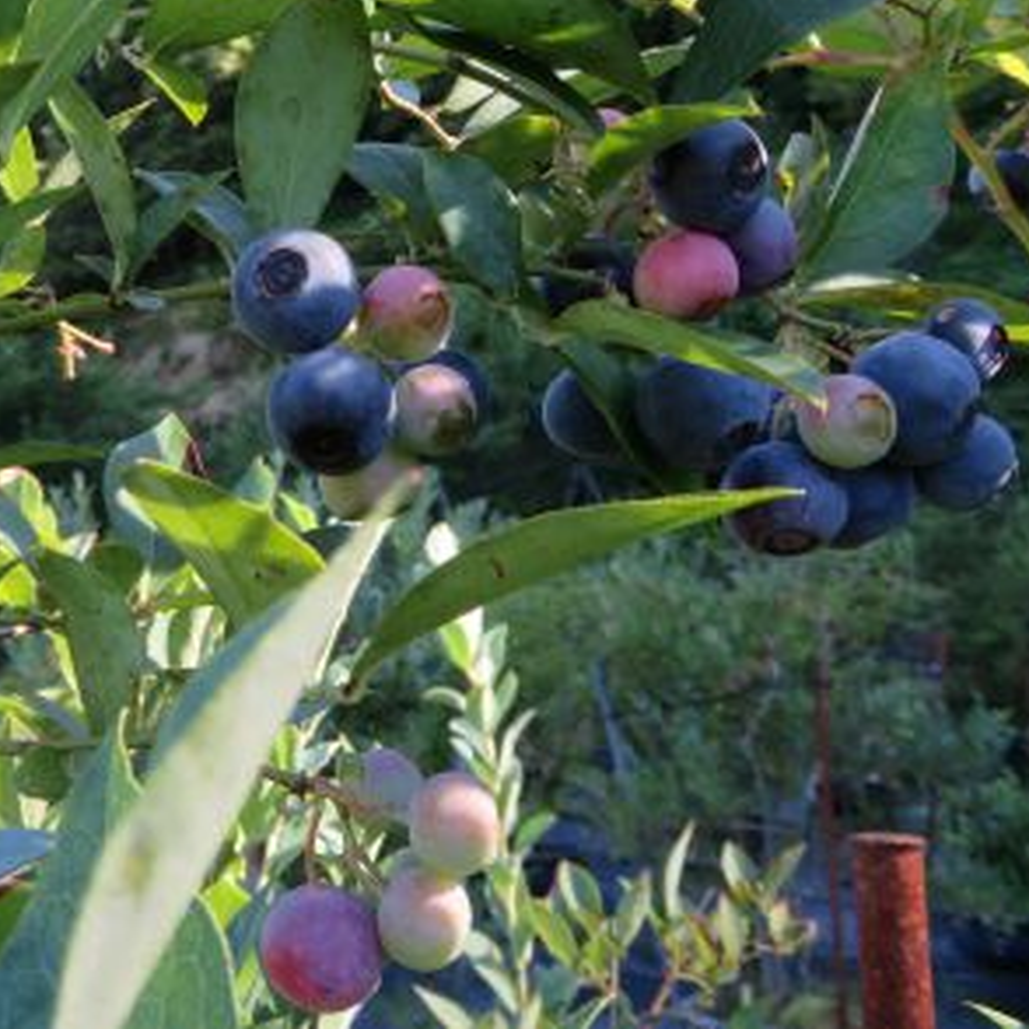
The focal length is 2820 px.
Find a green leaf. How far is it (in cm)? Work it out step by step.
Pixel: (533, 561)
Edges: (358, 656), (782, 491)
Apparent size = √((782 - 358)² + (656 - 491)²) = 455 px
Real size ≈ 4.4 cm
Distance from the camera = focal length × real size / apparent size = 2820 × 4.4 / 455 = 27.3 cm
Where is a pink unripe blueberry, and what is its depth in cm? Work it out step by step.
Pixel: (323, 950)
Edges: (281, 897), (362, 1002)
Apparent size = √((362 - 281)² + (1002 - 897)²) = 133 px
Real size ≈ 1.7 cm
Distance from the camera = focal length × real size / apparent size = 2820 × 1.7 / 133 = 36.0 cm
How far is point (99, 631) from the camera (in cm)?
33.5
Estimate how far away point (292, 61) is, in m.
0.321
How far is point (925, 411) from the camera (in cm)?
36.7
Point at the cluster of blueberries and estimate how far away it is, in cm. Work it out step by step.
Pixel: (824, 439)
Edges: (558, 446), (1002, 425)
Apparent size = √((1002 - 558)² + (446 - 425)²) = 444 px
Real size ≈ 5.8 cm
Distance from the camera = focal length × real size / apparent size = 2820 × 5.8 / 444 = 36.8 cm
